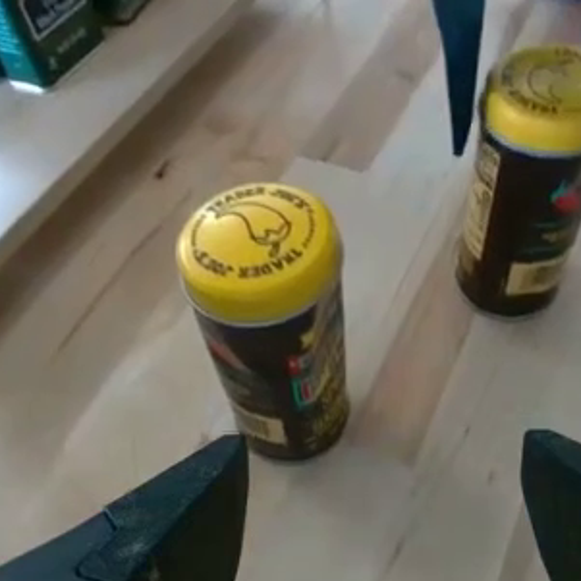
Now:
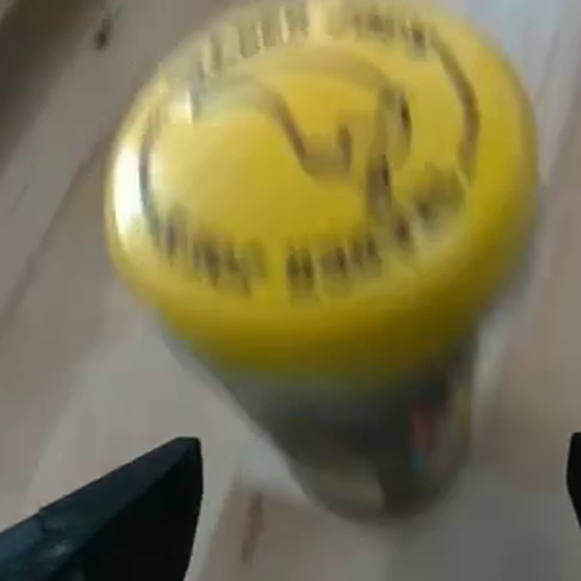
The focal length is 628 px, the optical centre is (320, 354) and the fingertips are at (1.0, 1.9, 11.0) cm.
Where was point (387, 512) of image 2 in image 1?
[289, 455]
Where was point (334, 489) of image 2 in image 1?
[261, 426]
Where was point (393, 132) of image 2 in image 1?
[283, 232]
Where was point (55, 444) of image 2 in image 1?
[90, 412]
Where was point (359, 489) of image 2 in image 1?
[272, 431]
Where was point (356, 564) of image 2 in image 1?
[269, 492]
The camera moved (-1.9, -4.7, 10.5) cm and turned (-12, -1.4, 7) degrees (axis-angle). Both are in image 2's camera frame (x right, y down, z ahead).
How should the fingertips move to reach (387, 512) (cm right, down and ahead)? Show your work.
Same point in image 1: (289, 455)
Lens distortion: small
Corrected for the turn = (289, 455) rotated by (12, 1.4, -7) degrees = (309, 325)
Shift in y = 325 - 512 = -187 px
Pixels from centre = 325 - 354 = -29 px
Depth = (focal length * move down - pixels from centre * move ahead) / shift = (628 * (-4.7) - (-29) * 10.5) / (-187) = (-2951.6 - (-304.5)) / (-187) = -2647.1 / (-187) = 14.2 cm
Right of the camera = (x - centre x) * depth / focal length = (387 - 320) * 14.2 / 628 = 1.5 cm
Down from the camera = (y - centre y) * depth / focal length = (512 - 354) * 14.2 / 628 = 3.6 cm
Offset = (right, down, depth) - fingertips = (1.5, 3.6, 14.2) - (1.0, 1.9, 11.0) = (0.5, 1.7, 3.2) cm
Is that point where the fingertips would close? no
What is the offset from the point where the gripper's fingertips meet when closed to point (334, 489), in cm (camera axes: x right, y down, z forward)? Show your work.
Same point in image 1: (261, 426)
Lens distortion: small
Corrected for the turn = (261, 426) rotated by (12, 1.4, -7) degrees = (278, 300)
Shift in y = 300 - 489 = -189 px
Pixels from centre = 300 - 354 = -54 px
Depth = (focal length * move down - pixels from centre * move ahead) / shift = (628 * (-4.7) - (-54) * 10.5) / (-189) = (-2951.6 - (-567)) / (-189) = -2384.6 / (-189) = 12.6 cm
Right of the camera = (x - centre x) * depth / focal length = (334 - 320) * 12.6 / 628 = 0.3 cm
Down from the camera = (y - centre y) * depth / focal length = (489 - 354) * 12.6 / 628 = 2.7 cm
Offset = (right, down, depth) - fingertips = (0.3, 2.7, 12.6) - (1.0, 1.9, 11.0) = (-0.7, 0.8, 1.6) cm
Is that point where the fingertips would close? maybe
